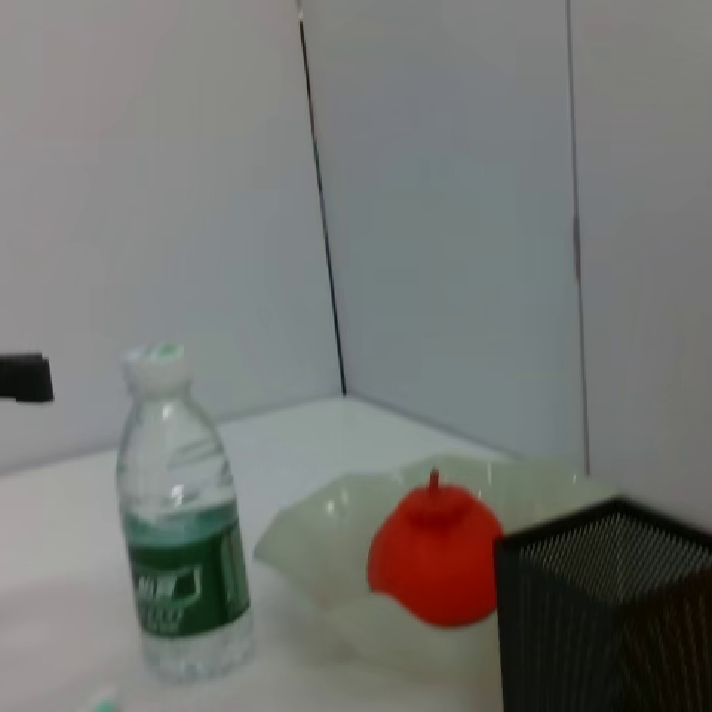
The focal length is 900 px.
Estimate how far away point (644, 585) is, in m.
0.393
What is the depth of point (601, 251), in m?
0.638
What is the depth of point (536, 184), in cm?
68.4
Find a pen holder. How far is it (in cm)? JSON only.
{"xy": [623, 616], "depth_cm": 31.0}
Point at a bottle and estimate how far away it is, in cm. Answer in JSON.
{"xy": [175, 481], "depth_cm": 45.7}
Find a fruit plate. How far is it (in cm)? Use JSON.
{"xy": [318, 542], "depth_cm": 56.1}
